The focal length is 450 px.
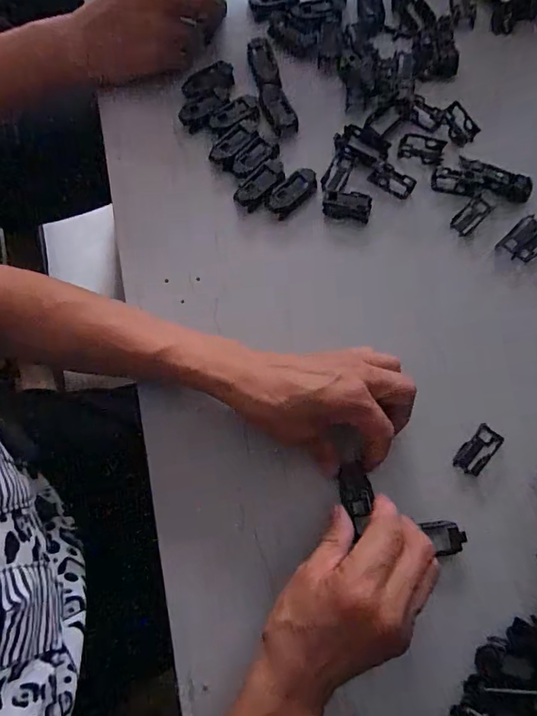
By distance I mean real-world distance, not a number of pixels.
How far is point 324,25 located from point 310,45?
0.02 m

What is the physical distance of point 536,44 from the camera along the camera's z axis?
16.97 inches

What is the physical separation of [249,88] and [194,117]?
60 mm

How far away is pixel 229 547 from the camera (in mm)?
349

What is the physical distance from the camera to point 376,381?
31.0cm

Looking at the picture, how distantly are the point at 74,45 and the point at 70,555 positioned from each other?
0.42 metres

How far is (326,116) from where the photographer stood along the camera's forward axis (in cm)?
40.9

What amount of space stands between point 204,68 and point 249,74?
0.138ft

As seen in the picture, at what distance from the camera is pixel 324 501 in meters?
0.34

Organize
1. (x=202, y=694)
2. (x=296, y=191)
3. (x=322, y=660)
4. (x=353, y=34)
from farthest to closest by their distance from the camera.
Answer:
(x=353, y=34) > (x=296, y=191) > (x=202, y=694) > (x=322, y=660)

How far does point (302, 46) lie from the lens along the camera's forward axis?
431mm

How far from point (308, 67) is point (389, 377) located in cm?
31.5

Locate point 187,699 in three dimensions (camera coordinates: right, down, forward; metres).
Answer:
(-0.057, 0.239, 0.312)

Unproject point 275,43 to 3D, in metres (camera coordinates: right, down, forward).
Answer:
(0.006, -0.303, 0.431)

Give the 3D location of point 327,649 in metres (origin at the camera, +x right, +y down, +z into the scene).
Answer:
(0.033, 0.164, 0.252)

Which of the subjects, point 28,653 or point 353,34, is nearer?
point 28,653

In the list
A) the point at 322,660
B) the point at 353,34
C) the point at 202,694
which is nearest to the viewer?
the point at 322,660

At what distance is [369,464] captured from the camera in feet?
1.07

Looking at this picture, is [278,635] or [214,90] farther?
[214,90]

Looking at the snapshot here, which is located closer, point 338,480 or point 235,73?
point 338,480

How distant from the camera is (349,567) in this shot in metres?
0.26

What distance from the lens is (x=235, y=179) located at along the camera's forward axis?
0.39m

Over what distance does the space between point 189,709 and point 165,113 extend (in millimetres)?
474
